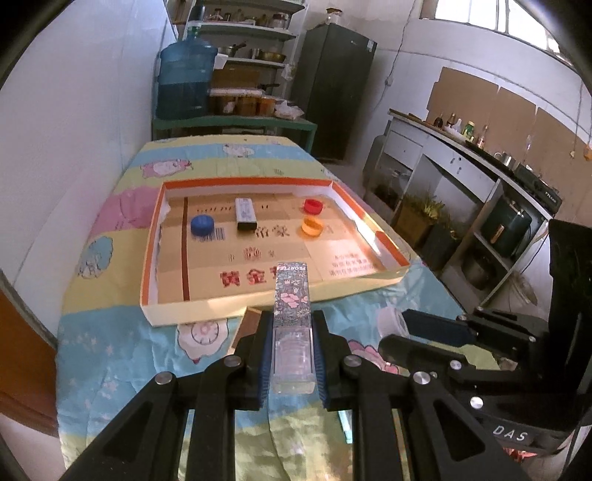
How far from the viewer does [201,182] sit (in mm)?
318

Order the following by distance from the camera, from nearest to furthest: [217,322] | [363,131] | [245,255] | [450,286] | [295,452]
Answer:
[295,452]
[217,322]
[245,255]
[450,286]
[363,131]

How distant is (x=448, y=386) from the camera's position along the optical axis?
78mm

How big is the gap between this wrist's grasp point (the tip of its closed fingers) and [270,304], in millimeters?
72

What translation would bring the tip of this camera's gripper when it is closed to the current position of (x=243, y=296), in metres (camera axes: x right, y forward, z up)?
(-0.040, 0.049, 0.004)

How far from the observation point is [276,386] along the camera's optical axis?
0.100 meters

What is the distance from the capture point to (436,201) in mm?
1329

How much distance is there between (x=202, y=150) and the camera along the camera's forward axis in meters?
0.506

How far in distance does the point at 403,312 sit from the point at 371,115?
2414mm

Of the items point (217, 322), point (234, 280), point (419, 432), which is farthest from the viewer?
point (234, 280)

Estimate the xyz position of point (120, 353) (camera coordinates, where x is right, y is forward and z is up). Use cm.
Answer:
(-14.9, 14.1, -8.2)

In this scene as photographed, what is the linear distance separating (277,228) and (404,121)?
1376 mm

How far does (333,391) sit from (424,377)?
0.034m

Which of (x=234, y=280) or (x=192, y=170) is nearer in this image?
(x=234, y=280)

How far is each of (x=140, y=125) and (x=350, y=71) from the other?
1.976 meters

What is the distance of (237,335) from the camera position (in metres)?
0.170

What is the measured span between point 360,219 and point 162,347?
0.316m

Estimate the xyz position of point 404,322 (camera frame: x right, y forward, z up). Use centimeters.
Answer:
(7.4, 13.4, -4.3)

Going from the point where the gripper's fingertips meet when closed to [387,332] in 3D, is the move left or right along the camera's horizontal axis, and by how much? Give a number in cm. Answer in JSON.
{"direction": "right", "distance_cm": 5.8}

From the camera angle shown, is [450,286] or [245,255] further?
[450,286]

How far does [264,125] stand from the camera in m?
0.940

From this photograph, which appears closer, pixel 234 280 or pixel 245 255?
pixel 234 280

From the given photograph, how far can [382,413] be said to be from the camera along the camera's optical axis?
52 millimetres

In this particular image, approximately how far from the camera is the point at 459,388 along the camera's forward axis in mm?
71

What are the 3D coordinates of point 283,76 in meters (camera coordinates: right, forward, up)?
(-0.084, 1.571, 1.645)

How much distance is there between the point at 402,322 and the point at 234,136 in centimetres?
71.5

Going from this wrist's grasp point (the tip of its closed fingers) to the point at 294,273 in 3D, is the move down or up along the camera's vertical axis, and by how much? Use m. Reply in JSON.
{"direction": "up", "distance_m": 0.026}
